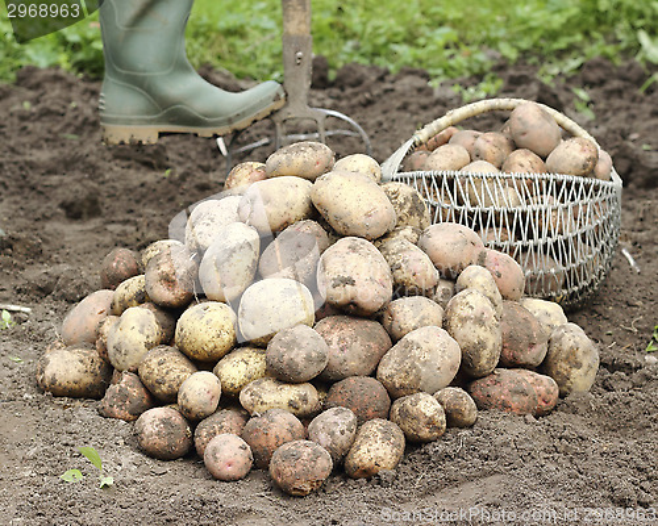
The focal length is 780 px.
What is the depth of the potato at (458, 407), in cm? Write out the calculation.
Opposite edges: (448, 386), (467, 428)
Real size ≈ 12.4 cm
Size in the image = √((467 - 448)² + (428 - 386)²) = 46 px
Depth = focal length · real size / size in the image = 780 · 12.4 / 46 = 210.3 cm
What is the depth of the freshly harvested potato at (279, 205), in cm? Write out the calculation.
Opposite edges: (238, 206), (311, 206)
Real size ≈ 22.9 cm
Size in the image = 311 - 238 = 73 px
Depth = focal length · real size / size in the image = 780 · 22.9 / 73 = 244.7 cm
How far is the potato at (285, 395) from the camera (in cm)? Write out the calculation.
Opposite edges: (238, 395), (321, 399)
Real size ≈ 22.4 cm
Size in the image = √((321 - 238)² + (399 - 395)²) = 83 px
Depth = focal length · real size / size in the image = 780 · 22.4 / 83 = 210.5 cm
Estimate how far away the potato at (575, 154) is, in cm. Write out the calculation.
Opposite edges: (546, 159), (598, 159)
Real size ≈ 20.4 cm
Size in the image = 598 - 546 = 52 px
Depth = focal length · real size / size in the image = 780 · 20.4 / 52 = 306.0 cm
